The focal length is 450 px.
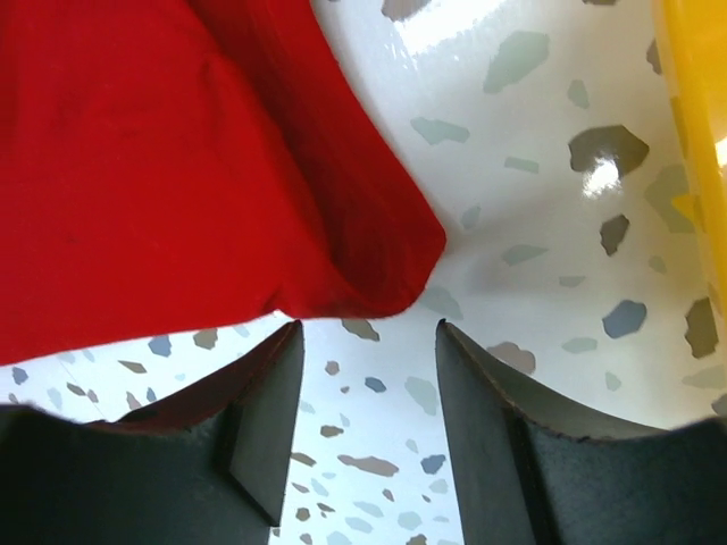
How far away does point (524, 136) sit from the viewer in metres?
0.136

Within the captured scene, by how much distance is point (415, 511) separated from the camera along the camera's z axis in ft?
0.745

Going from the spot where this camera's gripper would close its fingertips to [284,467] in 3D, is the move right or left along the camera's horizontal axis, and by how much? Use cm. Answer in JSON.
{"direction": "left", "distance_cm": 2.2}

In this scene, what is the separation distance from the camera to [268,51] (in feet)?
0.474

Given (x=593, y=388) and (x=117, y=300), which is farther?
(x=117, y=300)

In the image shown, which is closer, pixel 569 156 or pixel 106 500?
pixel 106 500

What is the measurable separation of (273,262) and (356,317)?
3.9 centimetres

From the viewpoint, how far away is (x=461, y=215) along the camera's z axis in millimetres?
153

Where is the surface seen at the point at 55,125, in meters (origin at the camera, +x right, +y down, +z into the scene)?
(-0.132, -0.064, 0.184)

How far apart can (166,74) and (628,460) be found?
17.6 centimetres

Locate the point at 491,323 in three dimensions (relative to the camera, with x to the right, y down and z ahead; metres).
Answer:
(0.044, 0.016, 0.167)

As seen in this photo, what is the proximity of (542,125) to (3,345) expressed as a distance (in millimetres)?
318

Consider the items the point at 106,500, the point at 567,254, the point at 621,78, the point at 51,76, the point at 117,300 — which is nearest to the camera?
the point at 106,500

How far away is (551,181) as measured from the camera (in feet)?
0.457

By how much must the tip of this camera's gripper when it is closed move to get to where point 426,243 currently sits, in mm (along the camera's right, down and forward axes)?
(20, -31, 8)

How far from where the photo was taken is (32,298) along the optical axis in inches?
9.40

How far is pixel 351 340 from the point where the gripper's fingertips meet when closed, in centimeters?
4.3

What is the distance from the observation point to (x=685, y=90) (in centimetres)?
6.9

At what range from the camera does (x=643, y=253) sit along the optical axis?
0.140m

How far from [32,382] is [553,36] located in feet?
1.126

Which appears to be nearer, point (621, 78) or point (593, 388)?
point (621, 78)

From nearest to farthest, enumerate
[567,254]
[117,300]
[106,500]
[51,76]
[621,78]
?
[106,500], [621,78], [567,254], [51,76], [117,300]

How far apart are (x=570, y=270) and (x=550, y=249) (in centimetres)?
1.0

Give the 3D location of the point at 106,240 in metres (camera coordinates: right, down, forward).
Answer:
(-0.122, -0.018, 0.203)

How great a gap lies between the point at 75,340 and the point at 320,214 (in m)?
0.178

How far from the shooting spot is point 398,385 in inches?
7.64

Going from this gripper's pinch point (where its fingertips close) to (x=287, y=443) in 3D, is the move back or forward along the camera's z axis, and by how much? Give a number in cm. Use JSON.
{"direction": "back", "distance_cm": 2.8}
